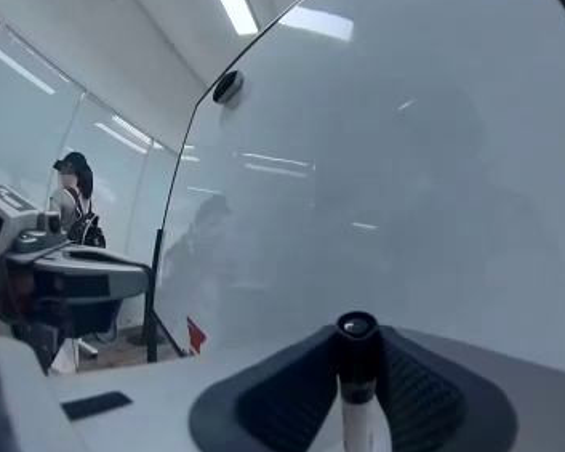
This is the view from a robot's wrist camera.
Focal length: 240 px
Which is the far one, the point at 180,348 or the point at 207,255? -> the point at 180,348
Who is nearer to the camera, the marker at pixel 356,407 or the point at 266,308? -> the marker at pixel 356,407
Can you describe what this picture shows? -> A dark gripper holds a black-capped pen-like object in front of a large glossy whiteboard, with a person in a dark cap and some equipment in the room to the left.
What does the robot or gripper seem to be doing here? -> Holding a marker near a whiteboard
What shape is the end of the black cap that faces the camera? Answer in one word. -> Round
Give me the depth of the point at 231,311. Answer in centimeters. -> 40.2 centimeters
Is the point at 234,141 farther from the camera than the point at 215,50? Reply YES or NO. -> NO
